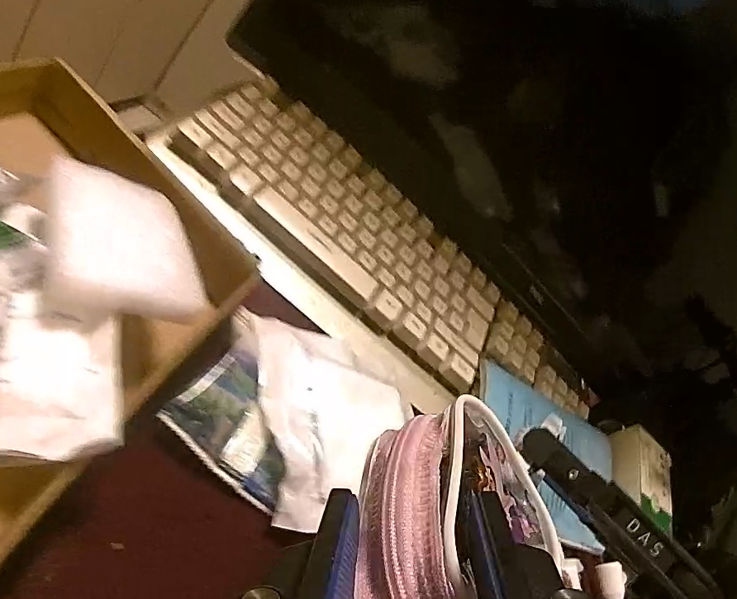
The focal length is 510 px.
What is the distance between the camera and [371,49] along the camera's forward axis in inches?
14.59

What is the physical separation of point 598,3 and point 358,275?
0.891ft

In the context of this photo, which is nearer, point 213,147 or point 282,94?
point 213,147

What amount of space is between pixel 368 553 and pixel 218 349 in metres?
0.146

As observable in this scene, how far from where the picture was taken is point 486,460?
0.140 meters

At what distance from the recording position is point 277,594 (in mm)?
75

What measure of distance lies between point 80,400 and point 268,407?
101 mm

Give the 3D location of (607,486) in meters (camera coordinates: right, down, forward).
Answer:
(0.111, 0.084, 0.206)

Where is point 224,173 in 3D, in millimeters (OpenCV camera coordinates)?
(-96, -86, 325)

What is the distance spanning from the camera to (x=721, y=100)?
30.5cm

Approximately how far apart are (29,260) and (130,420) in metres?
0.083

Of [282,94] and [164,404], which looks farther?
[282,94]

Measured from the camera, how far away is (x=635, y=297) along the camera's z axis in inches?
16.35

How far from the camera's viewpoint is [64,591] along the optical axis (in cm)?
13.4

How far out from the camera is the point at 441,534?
0.109m

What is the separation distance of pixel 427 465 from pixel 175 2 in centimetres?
158.8

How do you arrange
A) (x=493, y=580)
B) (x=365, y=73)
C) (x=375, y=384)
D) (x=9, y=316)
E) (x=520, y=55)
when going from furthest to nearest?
(x=365, y=73)
(x=520, y=55)
(x=375, y=384)
(x=9, y=316)
(x=493, y=580)

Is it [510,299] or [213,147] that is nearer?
[213,147]

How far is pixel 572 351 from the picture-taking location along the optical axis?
1.517ft

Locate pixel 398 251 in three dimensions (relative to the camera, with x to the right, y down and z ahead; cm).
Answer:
(2.3, -3.7, 39.2)

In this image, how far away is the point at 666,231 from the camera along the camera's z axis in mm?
376

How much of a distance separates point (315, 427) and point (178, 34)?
1.619m

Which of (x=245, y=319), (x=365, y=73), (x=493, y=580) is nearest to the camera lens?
(x=493, y=580)
